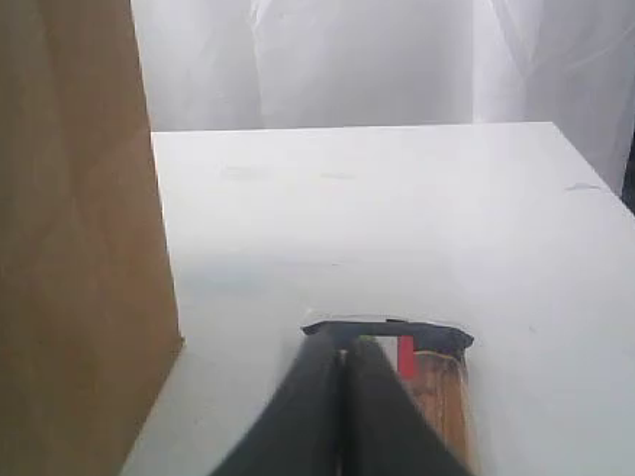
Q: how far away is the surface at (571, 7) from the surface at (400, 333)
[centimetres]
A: 48.9 cm.
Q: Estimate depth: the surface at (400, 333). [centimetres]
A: 39.9 cm.
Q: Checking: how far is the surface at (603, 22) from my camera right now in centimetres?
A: 73.3 cm.
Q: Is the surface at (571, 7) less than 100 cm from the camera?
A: Yes.
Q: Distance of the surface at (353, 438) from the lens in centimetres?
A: 10.3 cm.
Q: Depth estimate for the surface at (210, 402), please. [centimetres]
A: 39.0 cm.
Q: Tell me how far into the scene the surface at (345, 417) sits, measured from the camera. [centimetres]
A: 10.8 cm.
